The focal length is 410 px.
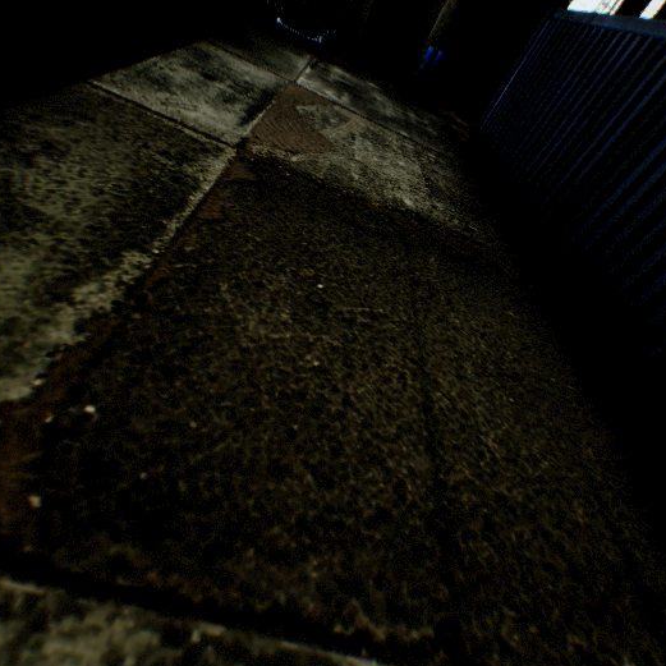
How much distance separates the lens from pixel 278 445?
228 cm

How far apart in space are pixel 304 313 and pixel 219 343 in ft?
2.61

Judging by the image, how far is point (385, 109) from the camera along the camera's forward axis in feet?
32.4

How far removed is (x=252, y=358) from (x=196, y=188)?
2.09 m

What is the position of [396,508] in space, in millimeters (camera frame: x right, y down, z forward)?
(355, 978, 2322)

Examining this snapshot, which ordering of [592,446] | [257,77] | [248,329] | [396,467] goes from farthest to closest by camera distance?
1. [257,77]
2. [592,446]
3. [248,329]
4. [396,467]

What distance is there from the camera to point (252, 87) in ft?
22.4

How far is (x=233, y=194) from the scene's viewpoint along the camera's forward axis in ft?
13.2

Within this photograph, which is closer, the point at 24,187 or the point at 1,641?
the point at 1,641

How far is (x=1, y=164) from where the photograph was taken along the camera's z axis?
294cm

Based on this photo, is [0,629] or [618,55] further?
[618,55]

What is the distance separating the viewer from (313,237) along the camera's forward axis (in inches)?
161

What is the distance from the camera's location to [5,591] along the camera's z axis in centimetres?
142

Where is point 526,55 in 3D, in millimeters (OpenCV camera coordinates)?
(4215, -6077, 9037)

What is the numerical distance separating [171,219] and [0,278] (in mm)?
1358

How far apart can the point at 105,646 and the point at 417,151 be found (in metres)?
8.63

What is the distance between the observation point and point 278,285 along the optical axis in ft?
10.8

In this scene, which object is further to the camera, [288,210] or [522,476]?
[288,210]

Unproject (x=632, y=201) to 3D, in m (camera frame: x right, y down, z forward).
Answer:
(3.33, -1.47, 4.68)

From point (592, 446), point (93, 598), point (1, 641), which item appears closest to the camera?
point (1, 641)

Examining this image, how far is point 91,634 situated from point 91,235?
7.83 feet

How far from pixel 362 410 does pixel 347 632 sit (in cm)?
122

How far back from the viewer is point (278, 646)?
5.42ft
